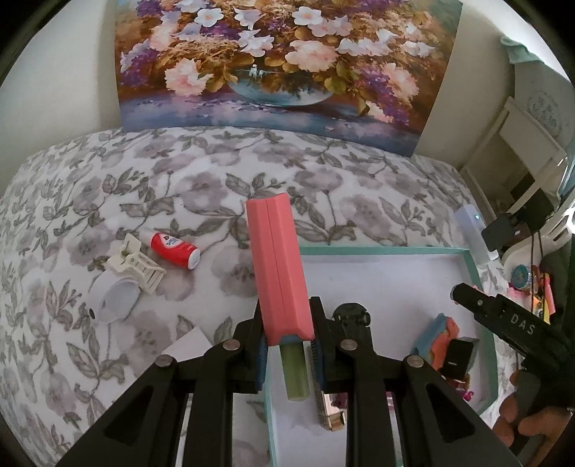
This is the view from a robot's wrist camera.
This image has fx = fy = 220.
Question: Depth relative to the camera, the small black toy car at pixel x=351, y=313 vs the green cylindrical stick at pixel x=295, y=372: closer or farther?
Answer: Farther

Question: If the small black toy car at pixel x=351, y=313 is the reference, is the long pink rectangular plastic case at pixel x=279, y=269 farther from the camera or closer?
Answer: Closer

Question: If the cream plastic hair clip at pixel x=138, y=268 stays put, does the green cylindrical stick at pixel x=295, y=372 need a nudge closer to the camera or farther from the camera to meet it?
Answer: Farther

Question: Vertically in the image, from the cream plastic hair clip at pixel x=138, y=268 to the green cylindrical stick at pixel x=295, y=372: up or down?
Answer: Down

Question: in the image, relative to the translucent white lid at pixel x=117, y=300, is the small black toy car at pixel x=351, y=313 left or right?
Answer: Right

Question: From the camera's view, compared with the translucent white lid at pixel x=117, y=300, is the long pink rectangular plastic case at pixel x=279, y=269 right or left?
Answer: Right

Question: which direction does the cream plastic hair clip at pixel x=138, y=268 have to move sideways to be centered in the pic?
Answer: Right

